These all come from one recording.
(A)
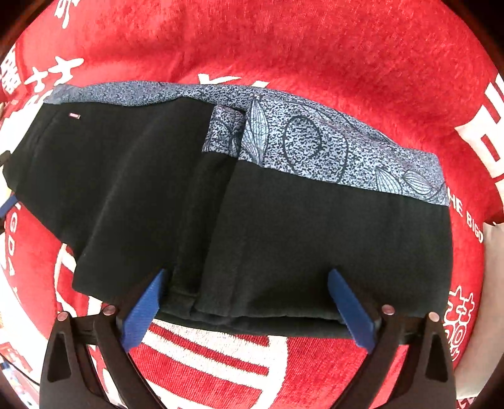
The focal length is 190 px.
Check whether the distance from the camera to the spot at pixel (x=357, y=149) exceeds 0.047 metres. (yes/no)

yes

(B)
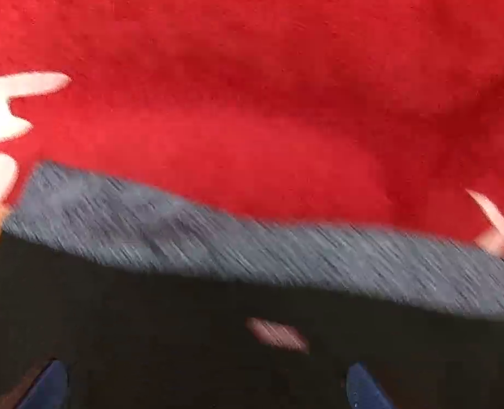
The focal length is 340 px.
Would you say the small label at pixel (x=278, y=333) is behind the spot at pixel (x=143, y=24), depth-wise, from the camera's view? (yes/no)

no

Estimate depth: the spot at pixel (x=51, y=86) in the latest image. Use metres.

About 0.222 metres from the camera.

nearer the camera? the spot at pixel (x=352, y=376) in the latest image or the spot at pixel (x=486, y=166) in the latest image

I'd say the spot at pixel (x=352, y=376) in the latest image.

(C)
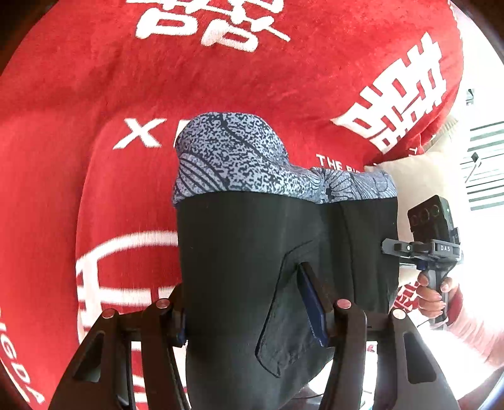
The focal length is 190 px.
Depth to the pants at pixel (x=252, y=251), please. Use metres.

Looks like 0.093 metres.

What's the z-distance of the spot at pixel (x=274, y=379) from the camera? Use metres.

I'd estimate 0.087 metres.

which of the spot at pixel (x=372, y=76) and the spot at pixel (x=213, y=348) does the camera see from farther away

The spot at pixel (x=372, y=76), by depth.

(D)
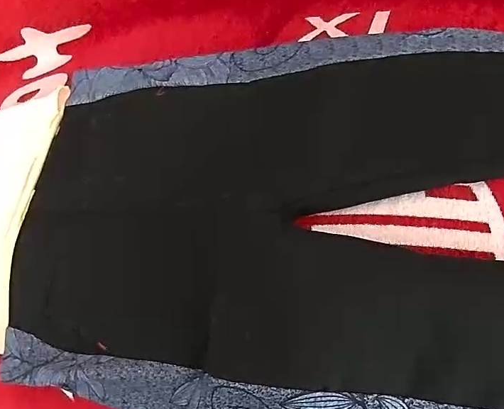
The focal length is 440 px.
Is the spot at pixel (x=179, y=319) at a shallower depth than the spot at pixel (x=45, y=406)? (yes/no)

yes

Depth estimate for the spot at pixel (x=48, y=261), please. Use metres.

Somewhere near 0.412 metres.

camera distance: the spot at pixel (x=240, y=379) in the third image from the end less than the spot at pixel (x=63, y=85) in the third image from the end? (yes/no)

yes

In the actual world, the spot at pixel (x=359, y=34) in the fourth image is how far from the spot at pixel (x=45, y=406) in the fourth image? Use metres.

Roughly 0.519 metres.

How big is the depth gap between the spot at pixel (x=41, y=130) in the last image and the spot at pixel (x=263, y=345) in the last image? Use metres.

0.221 metres.

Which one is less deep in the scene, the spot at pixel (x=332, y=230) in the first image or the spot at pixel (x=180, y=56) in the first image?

The spot at pixel (x=332, y=230) in the first image is closest.

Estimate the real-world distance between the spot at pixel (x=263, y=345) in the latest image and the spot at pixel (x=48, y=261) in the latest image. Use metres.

About 0.252 metres, straight-line.

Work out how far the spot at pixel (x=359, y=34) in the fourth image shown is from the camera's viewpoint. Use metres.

I'd estimate 0.448 metres.

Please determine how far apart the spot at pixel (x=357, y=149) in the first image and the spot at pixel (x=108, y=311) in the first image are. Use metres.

It's about 0.165 metres.

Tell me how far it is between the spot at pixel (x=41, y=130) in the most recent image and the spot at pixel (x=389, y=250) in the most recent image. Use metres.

approx 0.453 metres

